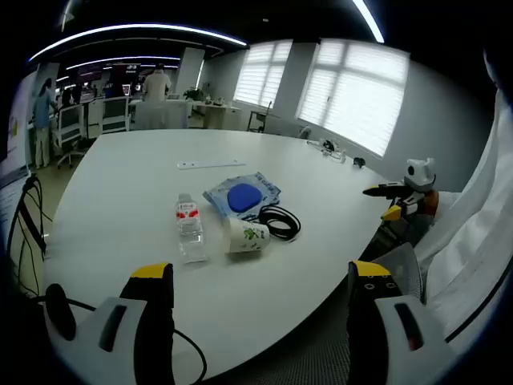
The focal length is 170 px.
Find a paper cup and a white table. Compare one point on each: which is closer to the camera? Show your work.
Paper cup: pixel (245, 236), depth ≈ 30.8 cm
White table: pixel (120, 184), depth ≈ 38.1 cm
Depths: 30.8 < 38.1
Closer to the camera: paper cup
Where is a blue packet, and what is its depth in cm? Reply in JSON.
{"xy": [241, 194], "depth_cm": 46.0}
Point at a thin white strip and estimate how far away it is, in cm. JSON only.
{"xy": [210, 164], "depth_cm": 63.9}
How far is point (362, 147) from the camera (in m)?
2.111
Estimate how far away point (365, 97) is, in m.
1.886
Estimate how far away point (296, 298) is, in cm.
26.2
